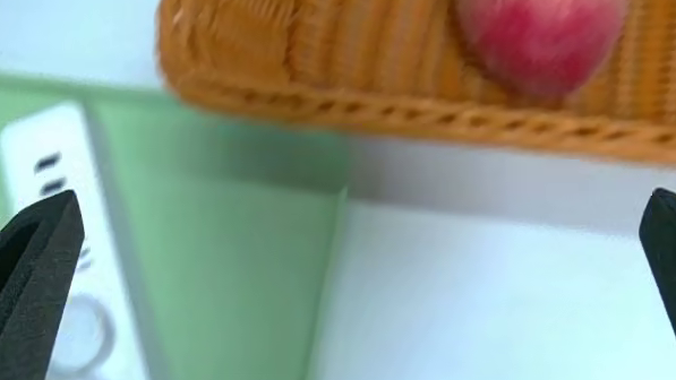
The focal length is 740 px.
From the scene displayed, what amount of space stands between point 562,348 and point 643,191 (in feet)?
0.282

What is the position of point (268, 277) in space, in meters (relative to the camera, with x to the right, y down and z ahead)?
(-0.035, 0.045, 0.369)

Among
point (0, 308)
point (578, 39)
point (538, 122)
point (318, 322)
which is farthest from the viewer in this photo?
point (318, 322)

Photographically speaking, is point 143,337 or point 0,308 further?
point 143,337

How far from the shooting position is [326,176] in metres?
0.382

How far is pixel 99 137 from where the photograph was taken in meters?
0.405

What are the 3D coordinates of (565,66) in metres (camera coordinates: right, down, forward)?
(0.101, -0.055, 0.338)

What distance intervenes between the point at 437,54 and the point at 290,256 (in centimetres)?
12.8

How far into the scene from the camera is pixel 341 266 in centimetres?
36.8

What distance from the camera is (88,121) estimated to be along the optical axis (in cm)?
40.9

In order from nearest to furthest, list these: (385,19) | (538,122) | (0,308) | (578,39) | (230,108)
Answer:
1. (0,308)
2. (538,122)
3. (230,108)
4. (578,39)
5. (385,19)

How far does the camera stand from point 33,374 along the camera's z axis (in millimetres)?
93

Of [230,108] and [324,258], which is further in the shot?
[324,258]

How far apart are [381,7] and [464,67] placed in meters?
0.057

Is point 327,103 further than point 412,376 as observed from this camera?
No

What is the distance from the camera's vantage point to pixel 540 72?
34.3cm

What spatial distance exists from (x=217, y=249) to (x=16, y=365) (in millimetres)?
290

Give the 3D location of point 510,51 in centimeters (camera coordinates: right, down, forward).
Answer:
(7.6, -6.1, 33.9)

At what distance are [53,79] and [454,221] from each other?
0.240 m

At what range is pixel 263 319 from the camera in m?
0.363

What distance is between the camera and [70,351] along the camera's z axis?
323mm

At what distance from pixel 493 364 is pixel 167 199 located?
18.7 centimetres

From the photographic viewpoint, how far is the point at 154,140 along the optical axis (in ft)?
1.313
